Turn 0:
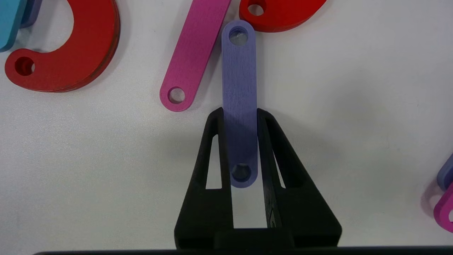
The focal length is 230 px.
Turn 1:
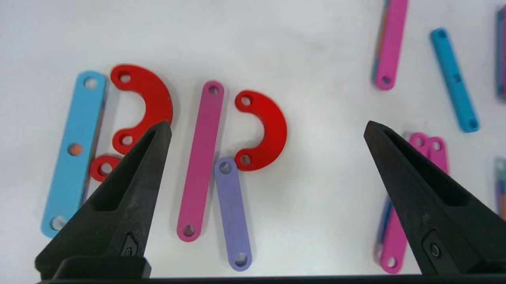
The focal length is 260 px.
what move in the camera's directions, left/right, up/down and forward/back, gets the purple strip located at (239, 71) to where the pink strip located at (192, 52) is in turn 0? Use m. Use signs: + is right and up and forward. [-0.024, +0.011, +0.008]
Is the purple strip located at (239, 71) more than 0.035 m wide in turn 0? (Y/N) N
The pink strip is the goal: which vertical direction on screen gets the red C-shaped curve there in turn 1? down
